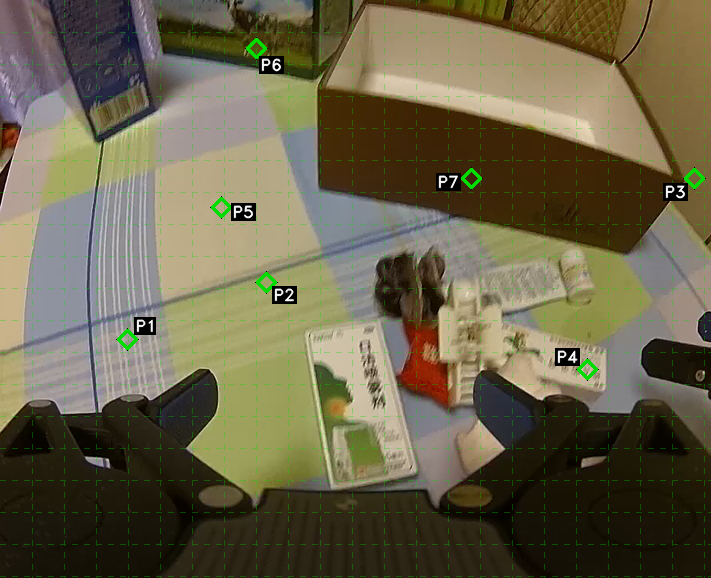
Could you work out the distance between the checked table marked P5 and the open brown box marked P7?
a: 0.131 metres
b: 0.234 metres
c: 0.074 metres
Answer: b
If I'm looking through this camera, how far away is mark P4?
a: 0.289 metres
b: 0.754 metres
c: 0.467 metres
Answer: a
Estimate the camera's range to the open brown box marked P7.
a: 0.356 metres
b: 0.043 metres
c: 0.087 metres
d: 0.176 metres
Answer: a
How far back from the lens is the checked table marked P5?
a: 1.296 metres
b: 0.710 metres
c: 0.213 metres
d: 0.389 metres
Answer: d
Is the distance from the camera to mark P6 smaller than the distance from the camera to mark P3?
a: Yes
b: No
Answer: a
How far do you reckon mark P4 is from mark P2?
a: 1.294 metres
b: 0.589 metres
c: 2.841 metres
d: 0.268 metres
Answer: d
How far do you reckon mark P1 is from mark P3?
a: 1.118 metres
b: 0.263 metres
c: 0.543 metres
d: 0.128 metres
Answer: a
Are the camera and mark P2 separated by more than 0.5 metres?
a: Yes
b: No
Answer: b
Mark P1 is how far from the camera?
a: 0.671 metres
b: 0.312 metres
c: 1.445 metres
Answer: b
